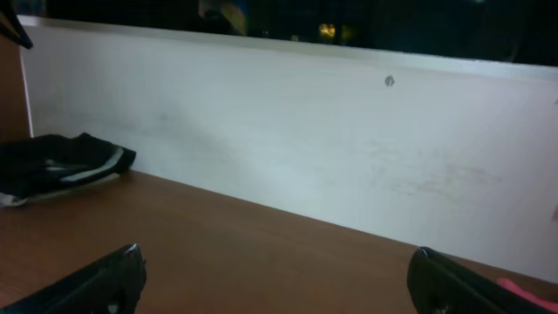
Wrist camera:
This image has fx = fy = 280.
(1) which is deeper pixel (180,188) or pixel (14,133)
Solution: pixel (14,133)
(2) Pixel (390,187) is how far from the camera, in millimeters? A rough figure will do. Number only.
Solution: 611
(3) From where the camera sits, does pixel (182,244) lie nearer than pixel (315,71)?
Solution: Yes
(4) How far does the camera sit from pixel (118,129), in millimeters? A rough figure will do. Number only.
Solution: 814
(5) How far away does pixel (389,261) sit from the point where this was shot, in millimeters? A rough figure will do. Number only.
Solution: 554
